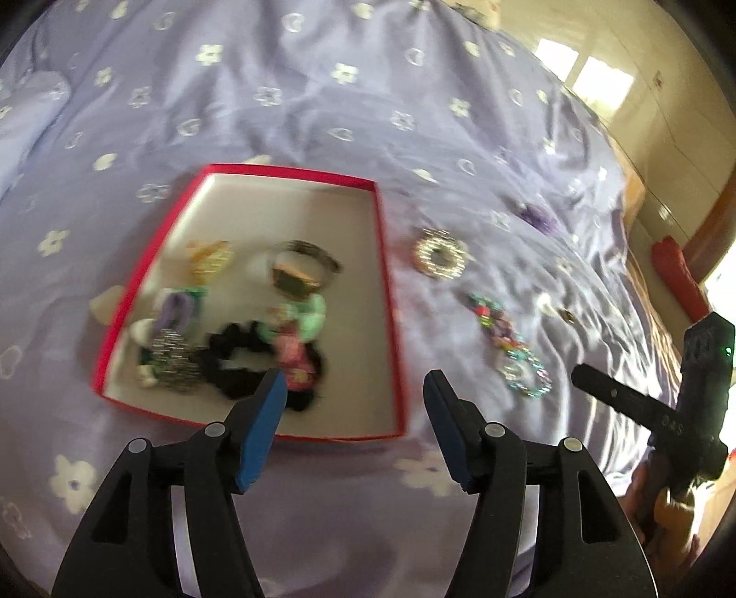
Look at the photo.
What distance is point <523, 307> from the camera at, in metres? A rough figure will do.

Close to 0.30 metres.

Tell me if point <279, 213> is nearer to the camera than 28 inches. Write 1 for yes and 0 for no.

1

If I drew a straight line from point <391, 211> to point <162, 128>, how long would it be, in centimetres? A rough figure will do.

approx 38 centimetres

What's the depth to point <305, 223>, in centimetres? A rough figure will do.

Close to 29 centimetres.

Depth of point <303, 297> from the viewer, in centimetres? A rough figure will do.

It's roughly 23 centimetres from the lens.

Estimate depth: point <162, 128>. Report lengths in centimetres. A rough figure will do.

Roughly 30 centimetres.

